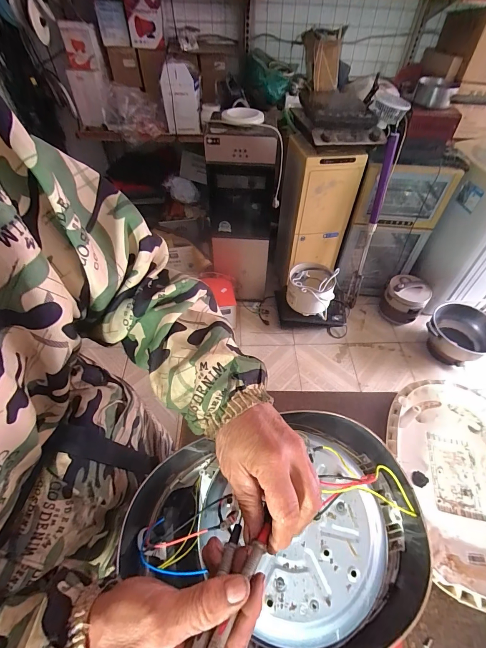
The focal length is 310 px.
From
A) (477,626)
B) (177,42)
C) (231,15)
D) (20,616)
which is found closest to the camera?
(20,616)

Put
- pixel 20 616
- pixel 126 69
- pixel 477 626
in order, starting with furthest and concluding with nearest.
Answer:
pixel 126 69, pixel 477 626, pixel 20 616

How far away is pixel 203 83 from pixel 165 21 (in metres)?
0.236

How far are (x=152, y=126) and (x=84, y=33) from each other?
1.453ft

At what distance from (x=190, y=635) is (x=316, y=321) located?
1.437 m

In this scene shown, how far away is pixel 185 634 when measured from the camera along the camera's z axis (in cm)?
20.2

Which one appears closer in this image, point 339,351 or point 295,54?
point 295,54

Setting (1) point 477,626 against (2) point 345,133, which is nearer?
(1) point 477,626

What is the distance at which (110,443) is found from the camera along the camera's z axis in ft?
1.374

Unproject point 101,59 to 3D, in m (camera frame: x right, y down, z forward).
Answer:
(-0.636, -1.189, 1.404)

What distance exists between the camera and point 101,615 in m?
0.212

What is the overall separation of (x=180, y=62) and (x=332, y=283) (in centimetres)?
111.7

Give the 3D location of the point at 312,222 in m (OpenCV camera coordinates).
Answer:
(0.328, -0.472, 1.429)

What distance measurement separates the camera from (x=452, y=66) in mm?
1195

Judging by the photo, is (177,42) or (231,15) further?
(177,42)

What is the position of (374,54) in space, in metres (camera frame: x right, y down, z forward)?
(0.533, -1.086, 1.233)

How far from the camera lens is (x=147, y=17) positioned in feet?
3.885

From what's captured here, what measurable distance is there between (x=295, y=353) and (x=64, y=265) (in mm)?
1393

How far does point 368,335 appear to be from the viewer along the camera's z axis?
64.63 inches

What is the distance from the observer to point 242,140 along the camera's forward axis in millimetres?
1089

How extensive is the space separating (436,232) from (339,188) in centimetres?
52.3

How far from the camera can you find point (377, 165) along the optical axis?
1.214m

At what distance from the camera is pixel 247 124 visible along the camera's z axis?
42.20 inches
